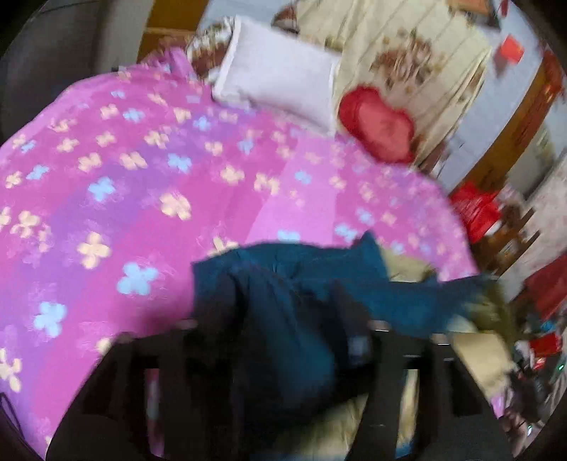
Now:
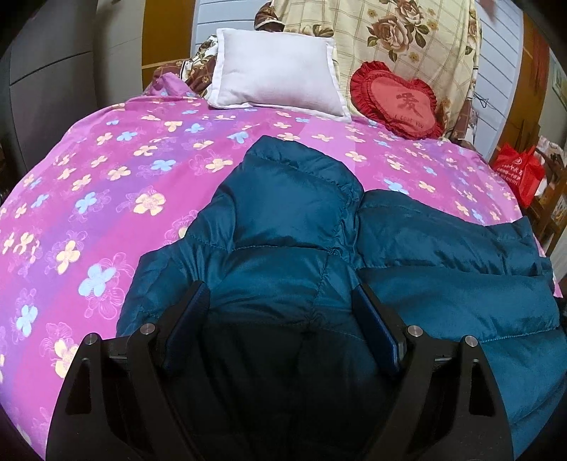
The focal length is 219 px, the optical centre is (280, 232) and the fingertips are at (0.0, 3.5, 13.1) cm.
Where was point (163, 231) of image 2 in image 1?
[195, 237]
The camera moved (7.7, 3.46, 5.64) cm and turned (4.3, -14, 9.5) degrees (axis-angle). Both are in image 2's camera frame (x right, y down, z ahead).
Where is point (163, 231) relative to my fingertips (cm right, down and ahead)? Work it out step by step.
Match in image 1: (195, 237)
Lens distortion: too large to triangulate
Estimated depth ≈ 18.4 cm
Right of the camera ≈ -10.9 cm
Down from the camera ≈ -0.1 cm
From the fingertips = (right, down, depth) − fingertips = (-10.9, -0.1, 18.4) − (0.0, 3.5, 13.1) = (-10.9, -3.6, 5.3) cm
Between the fingers? no
